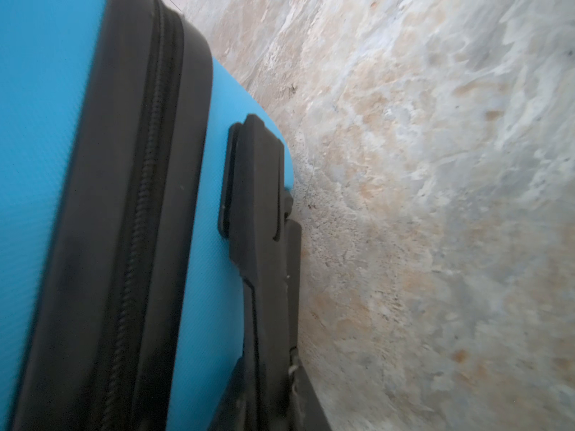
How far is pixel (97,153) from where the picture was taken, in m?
about 0.059 m

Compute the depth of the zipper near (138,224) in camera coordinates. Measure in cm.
about 6.4 cm

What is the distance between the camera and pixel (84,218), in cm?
about 5.5 cm

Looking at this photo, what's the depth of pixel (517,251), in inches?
about 3.9 in

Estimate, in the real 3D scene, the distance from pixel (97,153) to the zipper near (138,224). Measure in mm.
about 20 mm

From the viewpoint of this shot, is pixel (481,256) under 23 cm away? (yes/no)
yes

